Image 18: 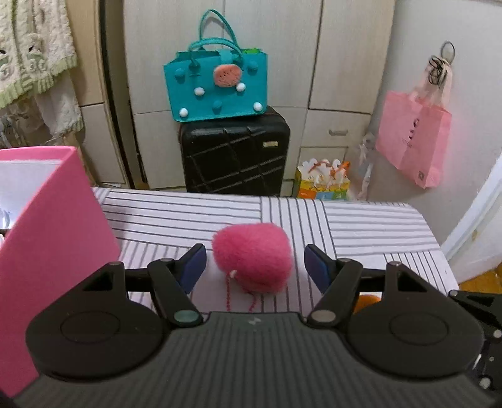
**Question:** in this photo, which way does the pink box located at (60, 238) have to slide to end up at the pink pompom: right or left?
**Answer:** right

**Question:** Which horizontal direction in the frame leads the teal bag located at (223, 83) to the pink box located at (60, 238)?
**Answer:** left

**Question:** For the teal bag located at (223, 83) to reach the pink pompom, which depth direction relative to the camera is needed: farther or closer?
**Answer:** closer

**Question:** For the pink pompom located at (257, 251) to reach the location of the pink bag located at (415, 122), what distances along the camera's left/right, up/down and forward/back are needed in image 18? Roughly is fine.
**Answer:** right by 0.55m / up by 0.28m / forward by 0.46m

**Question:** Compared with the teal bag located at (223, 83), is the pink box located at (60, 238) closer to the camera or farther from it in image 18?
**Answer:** closer

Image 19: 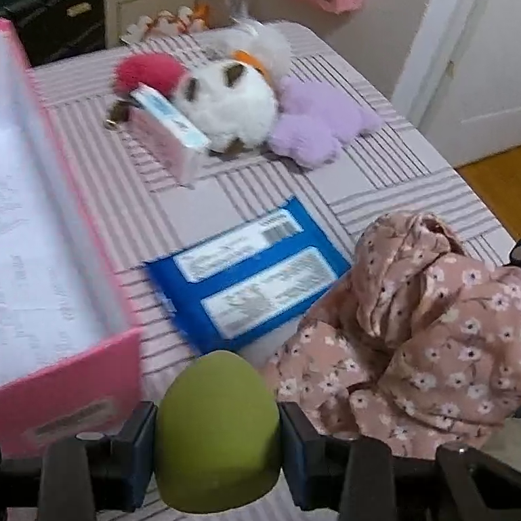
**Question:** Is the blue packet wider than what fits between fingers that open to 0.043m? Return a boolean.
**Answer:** true

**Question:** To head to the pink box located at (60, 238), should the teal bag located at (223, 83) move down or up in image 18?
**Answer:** down

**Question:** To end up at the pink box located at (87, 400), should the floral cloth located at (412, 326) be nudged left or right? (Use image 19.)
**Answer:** left

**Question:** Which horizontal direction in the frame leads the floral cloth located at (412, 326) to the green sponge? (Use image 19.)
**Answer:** left

